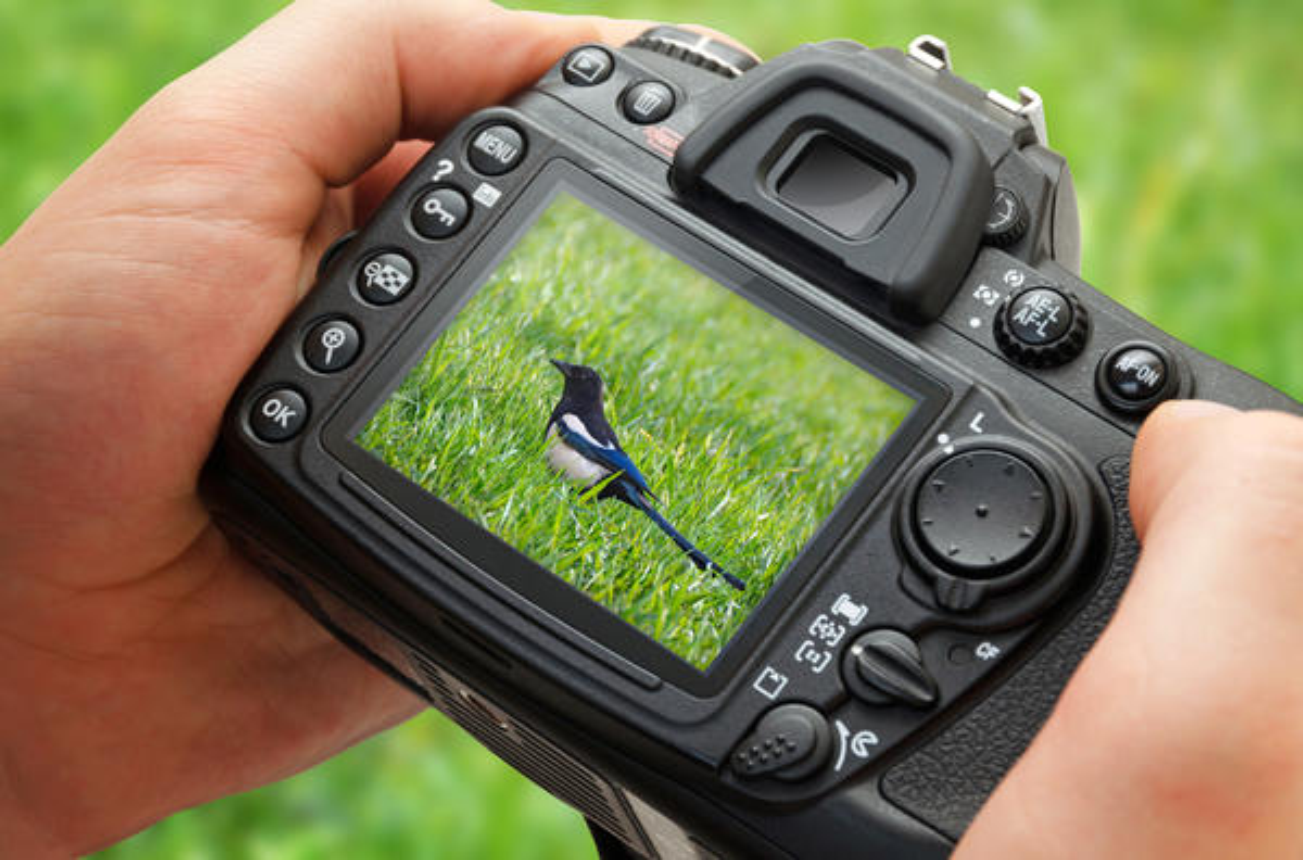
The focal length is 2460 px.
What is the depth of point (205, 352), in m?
0.34
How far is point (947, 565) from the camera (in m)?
0.31
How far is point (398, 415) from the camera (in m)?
0.33
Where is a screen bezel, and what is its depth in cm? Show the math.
Location: (535, 572)
Edge pixels: (361, 381), (891, 472)
Span in the image = sqrt((891 - 361)^2 + (472 - 381)^2) = 538 px
Real span ≈ 7.1 cm
Depth = focal length * real span / span in the image = 2460 * 7.1 / 538 = 32.5 cm
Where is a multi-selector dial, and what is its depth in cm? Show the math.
Location: (993, 526)
Edge pixels: (904, 552), (1089, 498)
Span in the image = sqrt((1089 - 904)^2 + (552 - 498)^2) = 193 px
Real span ≈ 2.4 cm
Depth = focal length * real span / span in the image = 2460 * 2.4 / 193 = 30.6 cm
